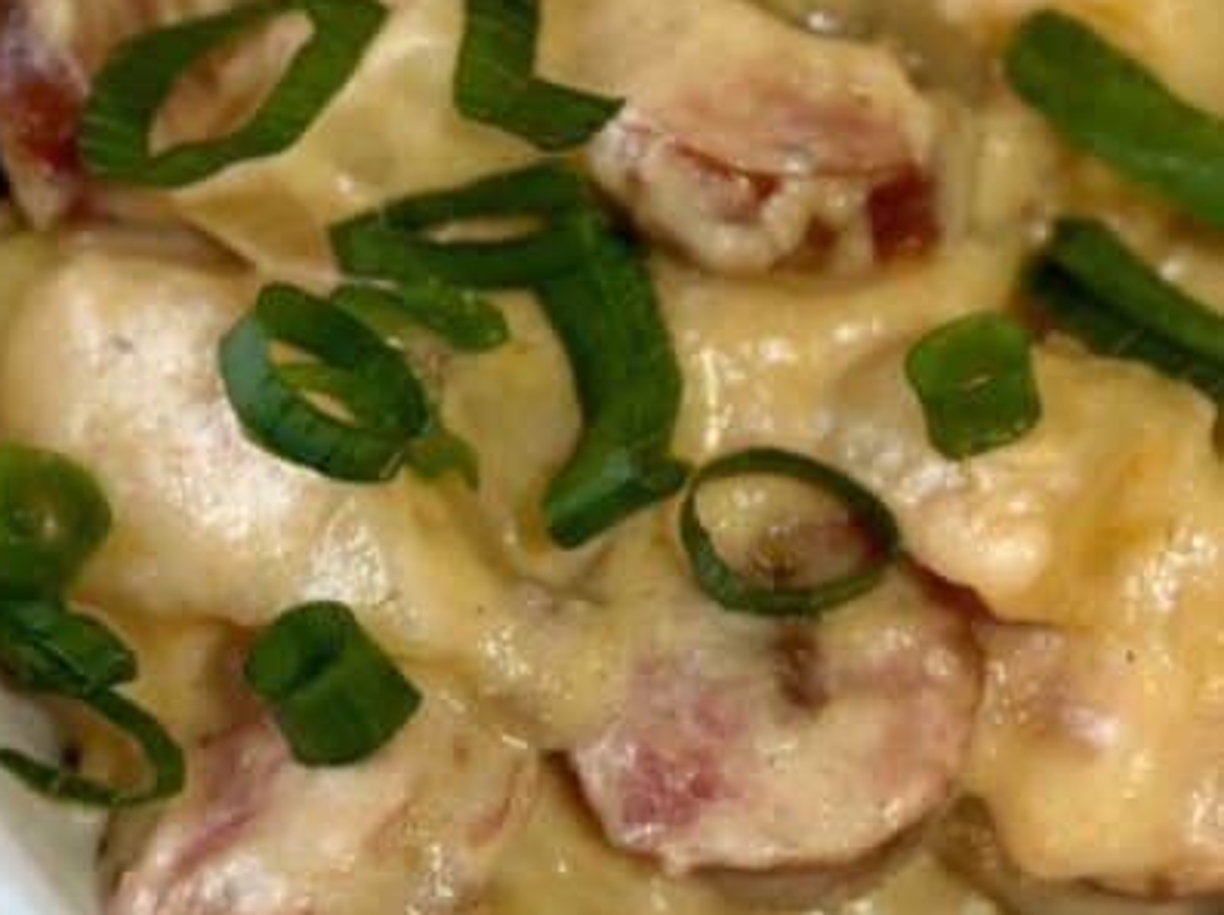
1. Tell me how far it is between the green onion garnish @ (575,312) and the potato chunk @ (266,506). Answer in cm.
As the crow flies, the green onion garnish @ (575,312) to the potato chunk @ (266,506) is 2.3 centimetres.
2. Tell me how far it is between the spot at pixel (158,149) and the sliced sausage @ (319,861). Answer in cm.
As the crow flies, the spot at pixel (158,149) to the sliced sausage @ (319,861) is 4.9 centimetres.
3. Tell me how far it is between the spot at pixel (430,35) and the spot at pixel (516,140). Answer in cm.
As the crow flies, the spot at pixel (430,35) to the spot at pixel (516,140) is 0.9 centimetres.
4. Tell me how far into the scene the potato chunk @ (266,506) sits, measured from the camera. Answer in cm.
The depth of the potato chunk @ (266,506) is 31.1 centimetres.
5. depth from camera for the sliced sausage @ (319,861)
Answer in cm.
The sliced sausage @ (319,861) sits 30.4 centimetres from the camera.
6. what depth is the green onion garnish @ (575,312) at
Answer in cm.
In camera coordinates, the green onion garnish @ (575,312) has a depth of 31.3 centimetres.
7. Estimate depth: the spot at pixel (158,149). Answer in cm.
The spot at pixel (158,149) sits 32.5 centimetres from the camera.
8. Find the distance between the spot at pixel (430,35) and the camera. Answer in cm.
The distance between the lens and the spot at pixel (430,35) is 32.0 centimetres.
